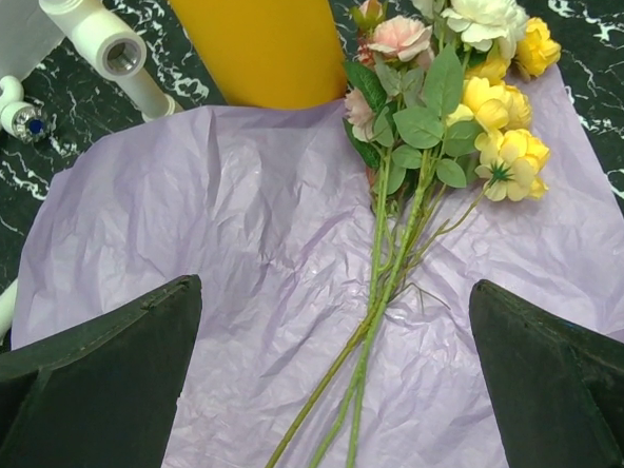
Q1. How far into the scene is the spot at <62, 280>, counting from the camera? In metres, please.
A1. 0.415 m

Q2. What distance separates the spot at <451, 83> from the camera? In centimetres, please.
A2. 35.5 cm

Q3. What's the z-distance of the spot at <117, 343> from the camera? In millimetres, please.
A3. 98 mm

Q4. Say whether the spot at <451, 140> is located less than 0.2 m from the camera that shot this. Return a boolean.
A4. False

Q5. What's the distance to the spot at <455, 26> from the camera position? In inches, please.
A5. 14.4 in

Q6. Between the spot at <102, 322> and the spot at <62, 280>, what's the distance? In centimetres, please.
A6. 35.5 cm

